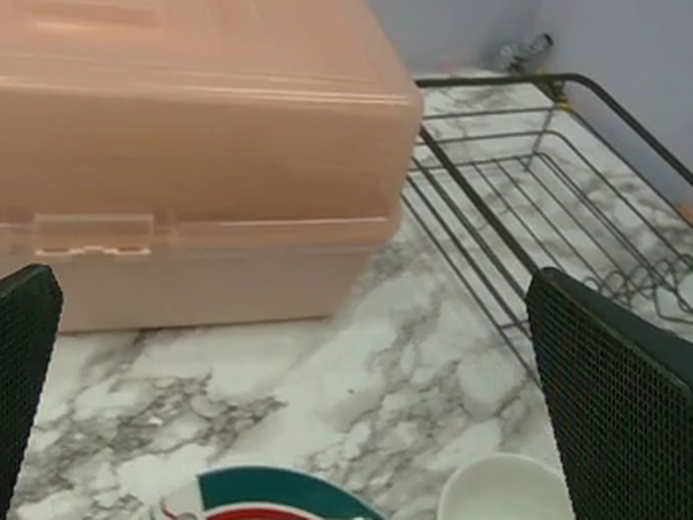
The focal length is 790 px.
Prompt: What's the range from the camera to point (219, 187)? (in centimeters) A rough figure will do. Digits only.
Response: 48

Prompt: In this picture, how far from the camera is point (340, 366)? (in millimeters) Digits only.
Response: 600

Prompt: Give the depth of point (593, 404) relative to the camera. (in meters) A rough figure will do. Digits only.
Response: 0.12

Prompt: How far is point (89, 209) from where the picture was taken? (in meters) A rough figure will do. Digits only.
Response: 0.46

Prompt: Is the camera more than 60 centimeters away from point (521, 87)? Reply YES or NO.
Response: YES.

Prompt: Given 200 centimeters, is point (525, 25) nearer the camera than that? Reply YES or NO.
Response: YES.

